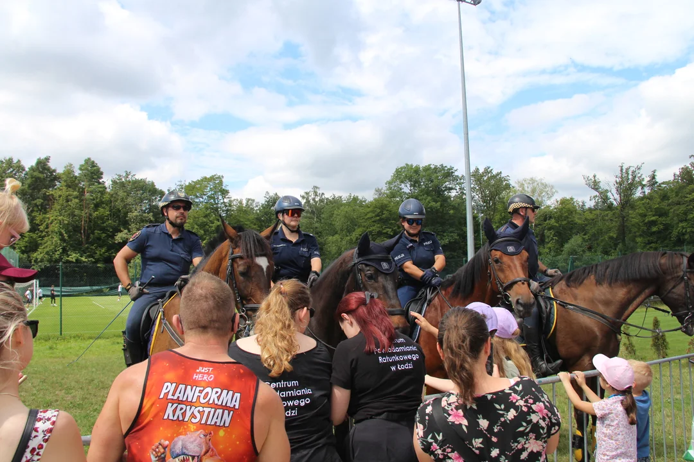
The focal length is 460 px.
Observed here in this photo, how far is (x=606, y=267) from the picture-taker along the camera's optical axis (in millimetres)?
6691

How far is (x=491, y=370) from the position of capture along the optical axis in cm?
286

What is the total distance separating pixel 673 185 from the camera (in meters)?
56.6

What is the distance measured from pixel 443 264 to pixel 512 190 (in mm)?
66506

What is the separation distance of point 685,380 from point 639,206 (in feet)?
152

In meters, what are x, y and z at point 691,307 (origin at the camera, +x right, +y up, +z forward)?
(4.73, -1.04, 6.28)

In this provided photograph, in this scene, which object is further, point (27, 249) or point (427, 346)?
point (27, 249)

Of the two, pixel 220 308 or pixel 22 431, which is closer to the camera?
pixel 22 431

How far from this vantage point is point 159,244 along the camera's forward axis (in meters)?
5.94

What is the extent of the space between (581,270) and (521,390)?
541 centimetres

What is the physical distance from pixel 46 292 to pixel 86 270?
5964 mm

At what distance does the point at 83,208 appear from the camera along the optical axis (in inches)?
2484

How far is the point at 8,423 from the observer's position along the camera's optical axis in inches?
60.2

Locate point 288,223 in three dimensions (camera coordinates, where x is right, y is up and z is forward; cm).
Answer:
(-82, 10, 636)

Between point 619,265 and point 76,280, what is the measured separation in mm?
20661

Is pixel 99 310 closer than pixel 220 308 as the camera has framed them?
No

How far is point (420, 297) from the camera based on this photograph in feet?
21.3

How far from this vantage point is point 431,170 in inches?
2672

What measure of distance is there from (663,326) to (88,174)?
82193mm

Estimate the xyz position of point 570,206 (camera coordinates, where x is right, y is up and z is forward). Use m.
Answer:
(33.19, 3.58, 68.06)

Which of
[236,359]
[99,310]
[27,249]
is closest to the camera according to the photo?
[236,359]

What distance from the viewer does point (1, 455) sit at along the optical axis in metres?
1.50

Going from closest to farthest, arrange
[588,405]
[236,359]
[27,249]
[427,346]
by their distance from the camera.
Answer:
[236,359]
[588,405]
[427,346]
[27,249]
